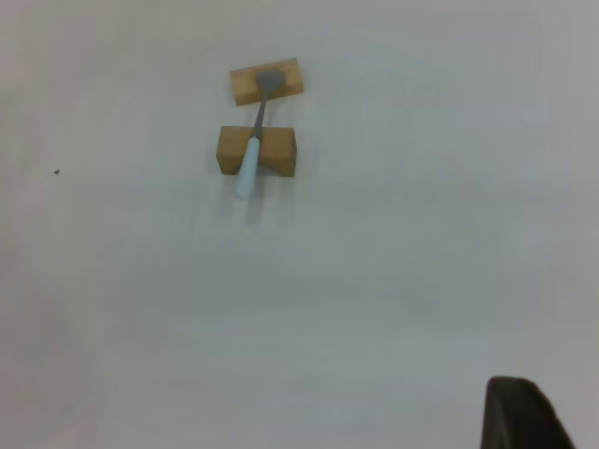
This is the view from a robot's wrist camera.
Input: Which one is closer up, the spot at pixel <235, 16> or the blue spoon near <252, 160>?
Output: The blue spoon near <252, 160>
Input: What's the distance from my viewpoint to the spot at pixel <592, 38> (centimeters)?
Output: Approx. 62.0 cm
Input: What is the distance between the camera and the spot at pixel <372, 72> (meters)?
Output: Approx. 0.618 m
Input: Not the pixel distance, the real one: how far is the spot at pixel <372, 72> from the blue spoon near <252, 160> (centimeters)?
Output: Approx. 16.3 cm
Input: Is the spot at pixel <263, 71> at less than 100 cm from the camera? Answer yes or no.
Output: Yes
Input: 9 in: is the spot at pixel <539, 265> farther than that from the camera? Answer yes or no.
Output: Yes
